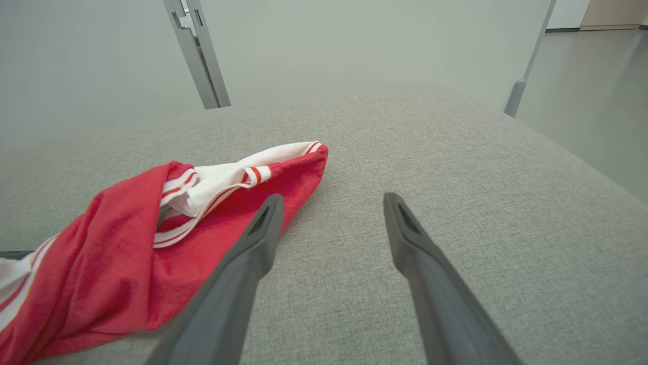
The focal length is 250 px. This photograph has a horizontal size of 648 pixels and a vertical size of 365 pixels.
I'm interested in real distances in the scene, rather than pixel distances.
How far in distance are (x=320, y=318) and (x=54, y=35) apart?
880 millimetres

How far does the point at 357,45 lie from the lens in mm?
691

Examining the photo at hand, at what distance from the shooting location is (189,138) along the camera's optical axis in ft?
1.101

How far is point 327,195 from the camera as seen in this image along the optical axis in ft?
0.783

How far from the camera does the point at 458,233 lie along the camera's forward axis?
203mm

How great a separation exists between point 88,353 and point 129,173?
0.188 metres

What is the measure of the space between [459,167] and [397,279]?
153 millimetres

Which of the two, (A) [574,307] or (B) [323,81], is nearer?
(A) [574,307]

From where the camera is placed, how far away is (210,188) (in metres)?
0.185

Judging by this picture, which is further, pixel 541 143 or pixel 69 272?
pixel 541 143

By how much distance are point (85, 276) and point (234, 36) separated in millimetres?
660

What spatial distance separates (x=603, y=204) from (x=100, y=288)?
400 millimetres

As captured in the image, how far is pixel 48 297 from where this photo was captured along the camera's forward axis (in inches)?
5.28

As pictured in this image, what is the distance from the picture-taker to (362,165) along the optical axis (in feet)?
0.887

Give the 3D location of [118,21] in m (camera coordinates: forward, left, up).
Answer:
(0.572, 0.489, 0.384)

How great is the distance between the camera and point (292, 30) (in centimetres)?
64.5

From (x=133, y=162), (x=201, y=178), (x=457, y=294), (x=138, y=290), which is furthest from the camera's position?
(x=133, y=162)

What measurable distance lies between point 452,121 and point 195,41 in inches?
25.58

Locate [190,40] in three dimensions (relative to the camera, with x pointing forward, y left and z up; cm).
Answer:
(62.5, 33.8, 36.0)

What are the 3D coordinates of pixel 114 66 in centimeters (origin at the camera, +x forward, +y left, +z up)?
(62.5, 54.1, 30.0)

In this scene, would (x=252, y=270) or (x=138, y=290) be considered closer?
(x=252, y=270)

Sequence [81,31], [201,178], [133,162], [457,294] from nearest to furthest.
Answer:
[457,294], [201,178], [133,162], [81,31]

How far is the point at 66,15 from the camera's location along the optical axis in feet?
1.783
